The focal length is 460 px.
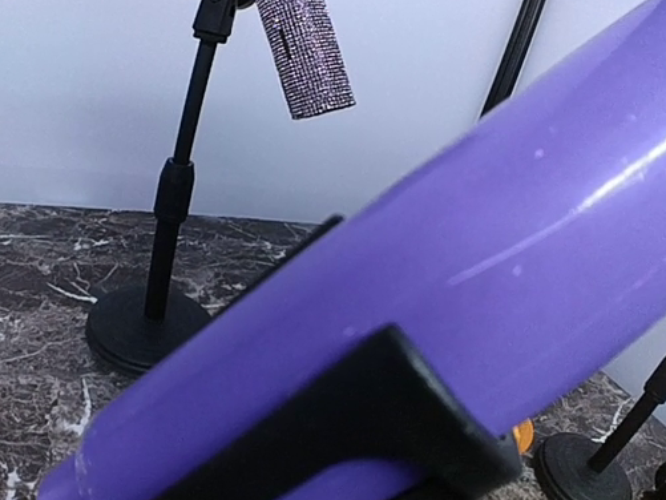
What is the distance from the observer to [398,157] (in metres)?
0.761

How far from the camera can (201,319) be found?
1.214ft

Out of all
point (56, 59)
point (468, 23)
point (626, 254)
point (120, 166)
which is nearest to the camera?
point (626, 254)

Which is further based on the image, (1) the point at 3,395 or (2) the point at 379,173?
(2) the point at 379,173

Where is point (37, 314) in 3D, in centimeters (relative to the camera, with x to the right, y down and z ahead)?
(-24.0, 5.2, 31.6)

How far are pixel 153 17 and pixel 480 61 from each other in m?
0.562

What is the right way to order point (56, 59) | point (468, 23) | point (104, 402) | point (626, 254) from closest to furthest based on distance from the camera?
point (626, 254), point (104, 402), point (56, 59), point (468, 23)

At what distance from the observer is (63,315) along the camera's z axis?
32.8 cm

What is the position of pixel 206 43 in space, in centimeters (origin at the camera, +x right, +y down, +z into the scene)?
(-7.7, -12.6, 25.2)

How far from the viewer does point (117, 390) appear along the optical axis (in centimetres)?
28.6

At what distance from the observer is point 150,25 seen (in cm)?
46.7

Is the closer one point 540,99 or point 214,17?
point 540,99

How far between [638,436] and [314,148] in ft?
1.951

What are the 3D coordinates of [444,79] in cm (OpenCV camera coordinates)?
(19.2, -29.2, 73.0)

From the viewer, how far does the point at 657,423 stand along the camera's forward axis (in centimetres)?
47.2

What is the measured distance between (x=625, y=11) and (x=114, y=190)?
0.846m

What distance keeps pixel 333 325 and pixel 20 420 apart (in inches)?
11.30

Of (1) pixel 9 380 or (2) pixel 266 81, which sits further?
(2) pixel 266 81

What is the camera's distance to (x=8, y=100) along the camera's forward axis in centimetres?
41.6

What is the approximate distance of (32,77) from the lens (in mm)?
421

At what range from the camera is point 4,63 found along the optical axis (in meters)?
0.394

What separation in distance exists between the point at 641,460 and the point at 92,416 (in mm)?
533

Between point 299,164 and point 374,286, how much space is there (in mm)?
641
